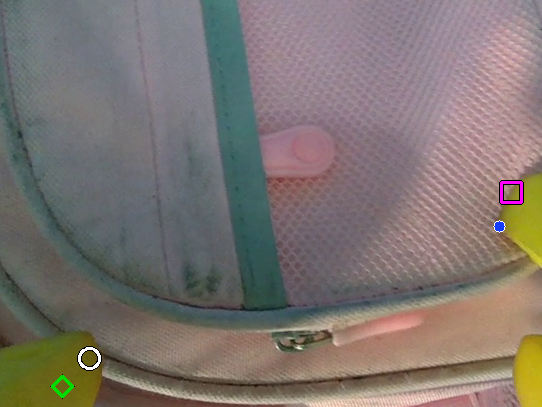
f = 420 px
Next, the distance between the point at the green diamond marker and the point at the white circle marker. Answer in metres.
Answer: 0.010 metres
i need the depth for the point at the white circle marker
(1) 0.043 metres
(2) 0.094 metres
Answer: (2) 0.094 metres
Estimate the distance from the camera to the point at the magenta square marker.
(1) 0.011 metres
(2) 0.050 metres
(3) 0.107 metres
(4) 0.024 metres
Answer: (3) 0.107 metres
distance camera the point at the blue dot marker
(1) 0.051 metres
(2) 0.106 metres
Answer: (2) 0.106 metres
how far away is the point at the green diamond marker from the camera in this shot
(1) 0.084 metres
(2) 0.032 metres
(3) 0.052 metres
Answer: (1) 0.084 metres
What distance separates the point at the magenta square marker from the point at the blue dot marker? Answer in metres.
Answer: 0.010 metres
